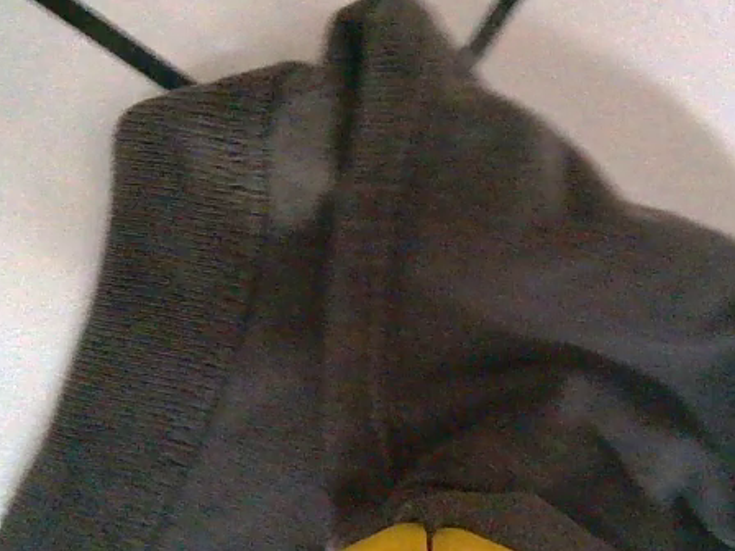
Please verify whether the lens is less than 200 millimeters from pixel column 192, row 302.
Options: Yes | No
Yes
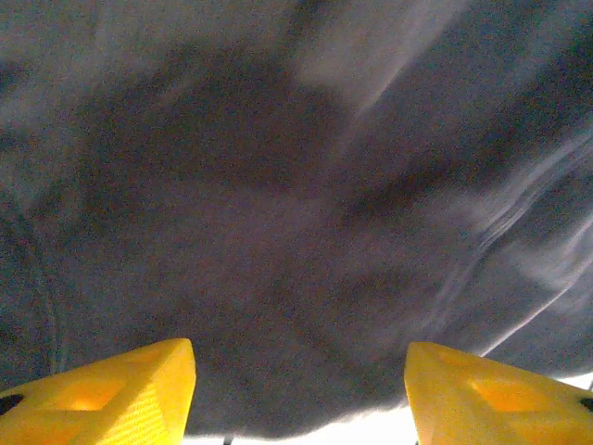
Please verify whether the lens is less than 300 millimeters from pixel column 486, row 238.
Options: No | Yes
Yes
